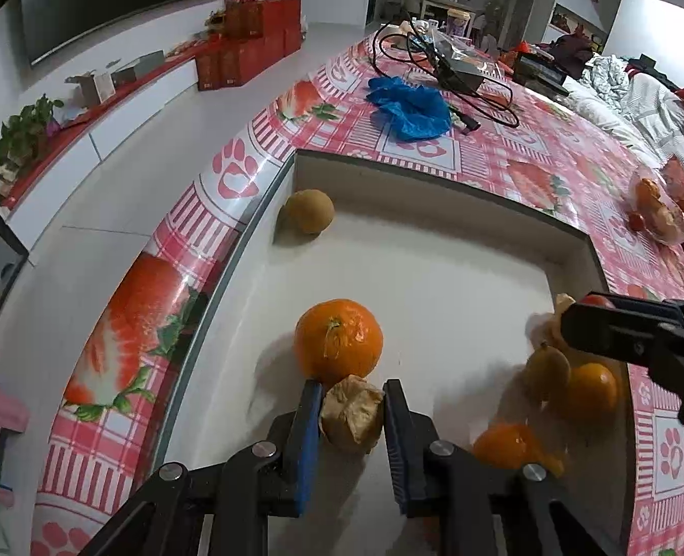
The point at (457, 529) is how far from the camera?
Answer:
about 4cm
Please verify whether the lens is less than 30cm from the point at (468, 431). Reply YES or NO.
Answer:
YES
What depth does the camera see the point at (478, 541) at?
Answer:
about 4cm
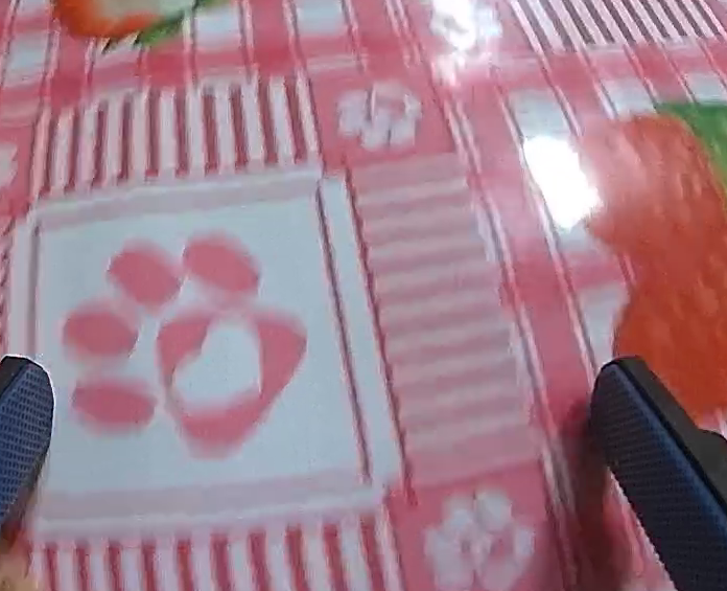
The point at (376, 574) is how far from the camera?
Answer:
about 11cm
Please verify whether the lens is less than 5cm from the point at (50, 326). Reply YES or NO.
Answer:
NO
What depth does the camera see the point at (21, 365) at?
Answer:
about 10cm
